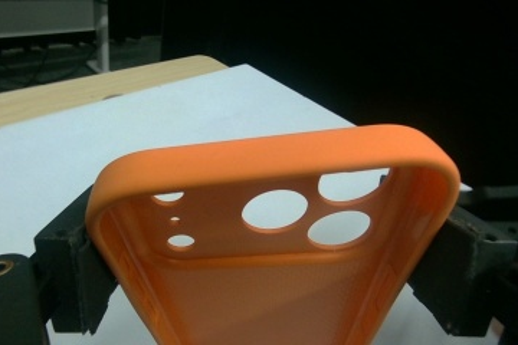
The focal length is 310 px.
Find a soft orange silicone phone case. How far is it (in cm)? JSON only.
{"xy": [255, 286], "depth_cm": 8.8}
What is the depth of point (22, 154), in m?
0.28
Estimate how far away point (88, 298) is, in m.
0.07
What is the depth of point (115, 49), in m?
2.07
